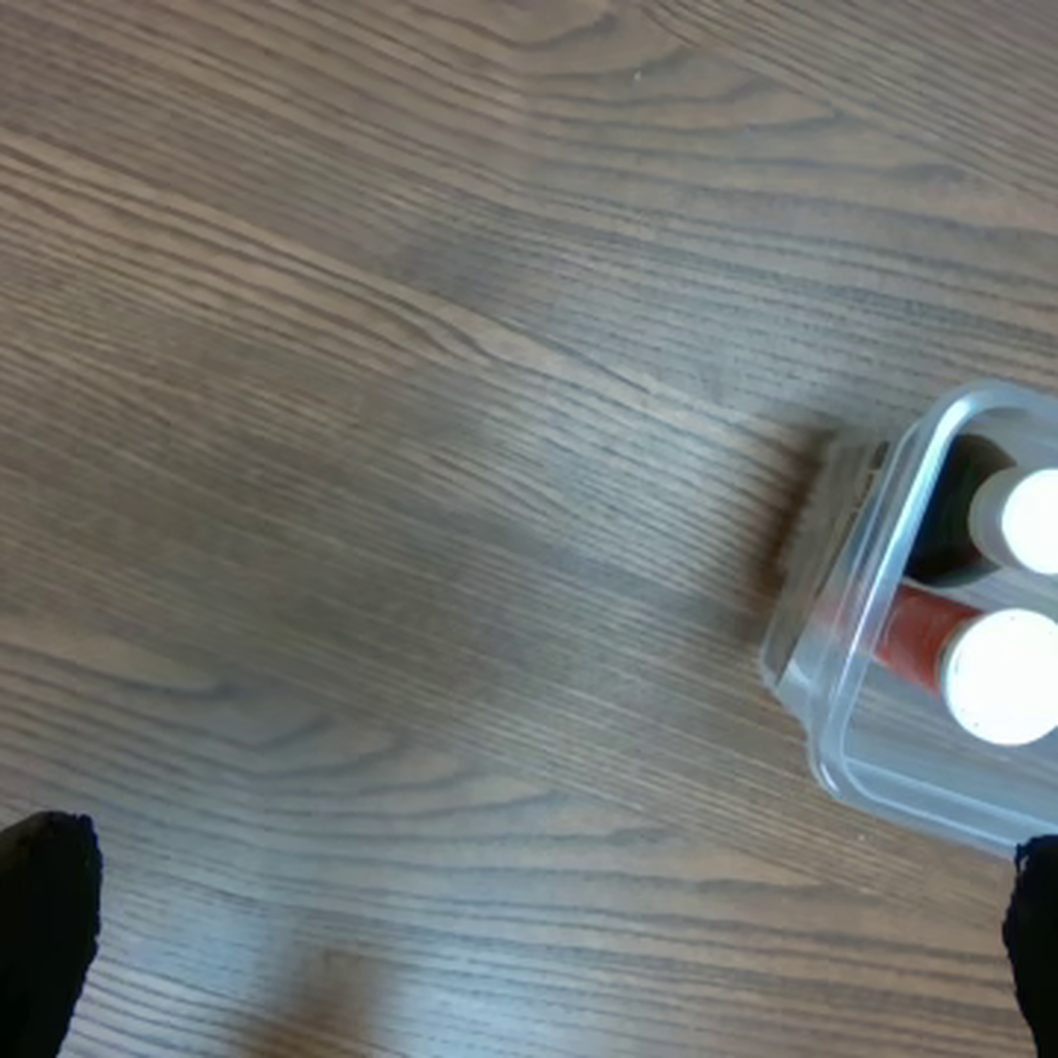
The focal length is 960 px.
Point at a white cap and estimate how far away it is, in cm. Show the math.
Position in the image: (1006, 665)
Edge pixels: (1008, 609), (1008, 745)
Span in pixels = 745 - 609 = 136 px
Actual span ≈ 3.4 cm
Depth = focal length · actual span / span in pixels = 960 · 3.4 / 136 = 24.0 cm
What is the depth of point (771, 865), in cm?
38.7
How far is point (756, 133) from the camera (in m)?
0.360
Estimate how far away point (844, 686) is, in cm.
28.6
